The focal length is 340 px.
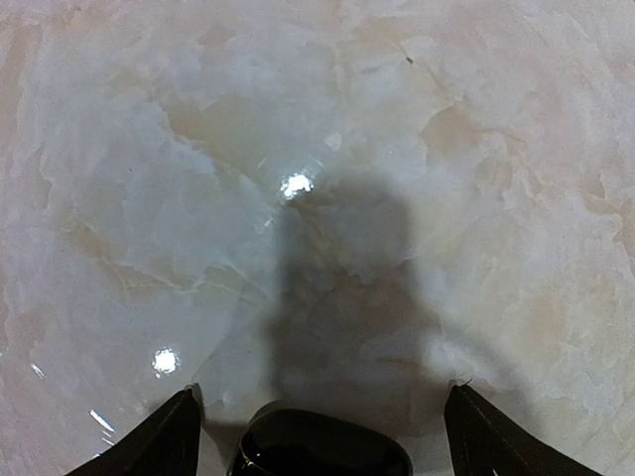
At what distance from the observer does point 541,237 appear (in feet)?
0.307

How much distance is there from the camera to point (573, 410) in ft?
0.318

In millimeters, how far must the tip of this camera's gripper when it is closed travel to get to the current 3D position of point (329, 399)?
4

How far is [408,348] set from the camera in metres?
0.095

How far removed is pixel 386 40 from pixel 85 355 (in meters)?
0.146

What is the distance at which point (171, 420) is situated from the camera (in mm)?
74

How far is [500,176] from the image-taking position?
93mm

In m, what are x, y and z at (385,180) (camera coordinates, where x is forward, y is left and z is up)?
(0.093, -0.019, 0.016)

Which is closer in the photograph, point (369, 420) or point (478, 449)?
point (478, 449)

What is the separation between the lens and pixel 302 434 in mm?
84

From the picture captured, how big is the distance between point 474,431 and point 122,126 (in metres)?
0.137

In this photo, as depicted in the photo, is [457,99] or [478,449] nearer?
[478,449]

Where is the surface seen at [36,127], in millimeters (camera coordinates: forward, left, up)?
(92, 107, 41)

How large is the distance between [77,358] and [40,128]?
86mm

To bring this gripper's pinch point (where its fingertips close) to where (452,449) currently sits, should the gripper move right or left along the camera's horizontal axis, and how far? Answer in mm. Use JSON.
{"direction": "right", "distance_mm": 41}

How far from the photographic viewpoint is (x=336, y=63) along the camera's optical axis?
0.091 metres

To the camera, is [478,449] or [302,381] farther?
[302,381]

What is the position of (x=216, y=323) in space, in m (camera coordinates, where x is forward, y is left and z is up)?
(0.095, 0.030, -0.026)

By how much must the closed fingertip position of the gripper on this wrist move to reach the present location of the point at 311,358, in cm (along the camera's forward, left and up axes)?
(0.2, 0.4, 1.7)

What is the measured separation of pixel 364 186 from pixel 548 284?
0.070 m

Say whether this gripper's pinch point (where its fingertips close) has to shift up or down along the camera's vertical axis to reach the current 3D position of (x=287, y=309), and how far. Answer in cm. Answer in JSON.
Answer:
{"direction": "up", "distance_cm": 3.2}

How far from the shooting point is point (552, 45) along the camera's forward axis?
0.090m

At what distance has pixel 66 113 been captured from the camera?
0.301 feet

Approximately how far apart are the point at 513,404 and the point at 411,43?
0.415 feet
